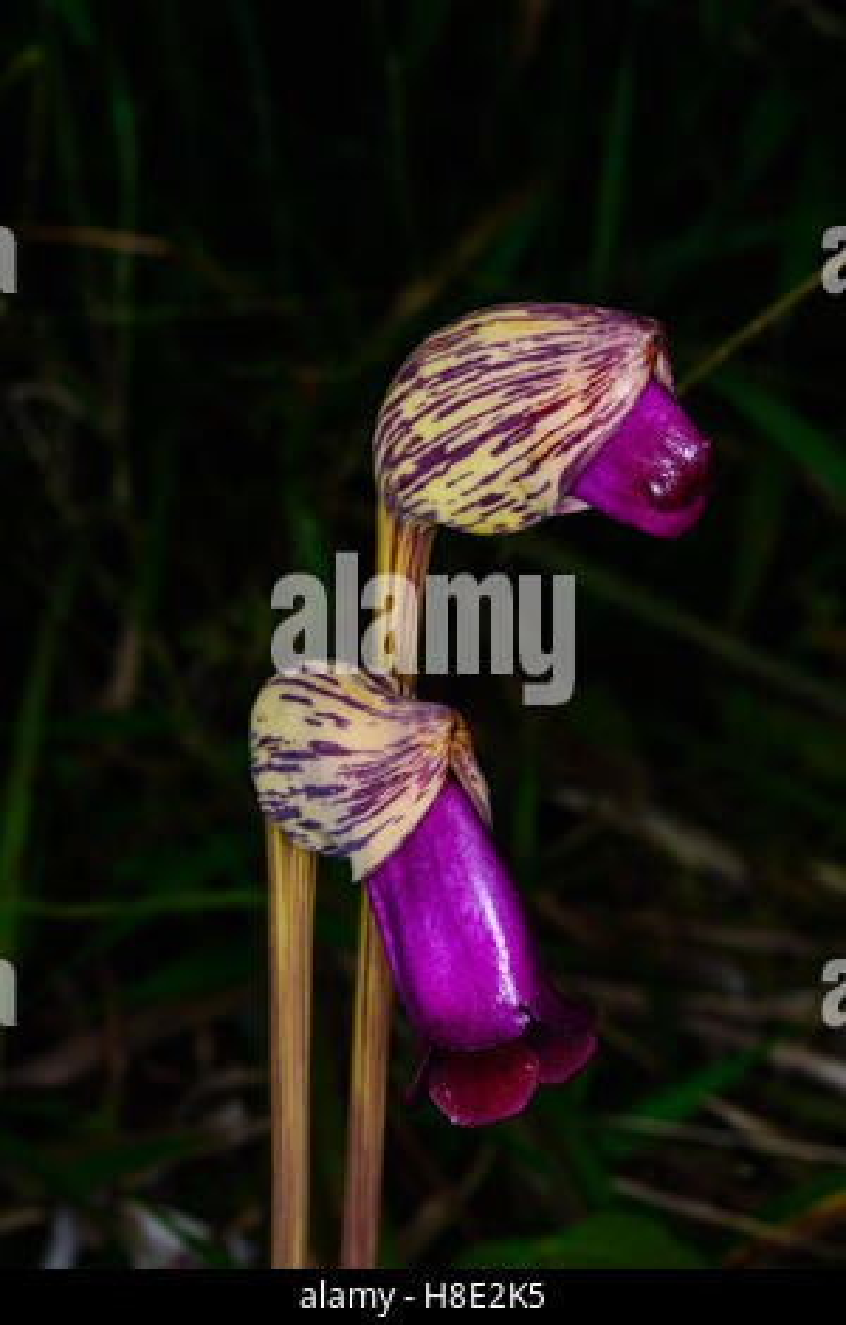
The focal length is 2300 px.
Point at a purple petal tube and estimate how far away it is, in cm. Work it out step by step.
Location: (472, 971)
Edge pixels: (424, 816), (517, 1112)
Span in pixels = sqrt((517 - 424)^2 + (1112 - 816)^2) = 310 px
Physical span ≈ 2.3 cm
Distance = focal length * physical span / span in pixels = 2300 * 2.3 / 310 = 17.1 cm
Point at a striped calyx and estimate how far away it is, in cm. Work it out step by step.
Location: (511, 413)
Edge pixels: (382, 491), (655, 322)
Span in pixels = sqrt((655 - 382)^2 + (491 - 322)^2) = 321 px
Physical span ≈ 2.3 cm
Distance = focal length * physical span / span in pixels = 2300 * 2.3 / 321 = 16.5 cm
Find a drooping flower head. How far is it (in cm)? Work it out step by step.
Location: (421, 880)
Edge pixels: (308, 672), (534, 1089)
Span in pixels = sqrt((534 - 308)^2 + (1089 - 672)^2) = 474 px
Physical span ≈ 3.5 cm
Distance = focal length * physical span / span in pixels = 2300 * 3.5 / 474 = 17.0 cm
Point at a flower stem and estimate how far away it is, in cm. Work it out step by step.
Location: (370, 951)
Edge pixels: (353, 1267), (399, 522)
Span in pixels = sqrt((399 - 353)^2 + (1267 - 522)^2) = 746 px
Physical span ≈ 6.0 cm
Distance = focal length * physical span / span in pixels = 2300 * 6.0 / 746 = 18.5 cm
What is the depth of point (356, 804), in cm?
17.0
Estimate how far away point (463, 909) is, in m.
0.169
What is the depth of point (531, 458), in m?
0.166
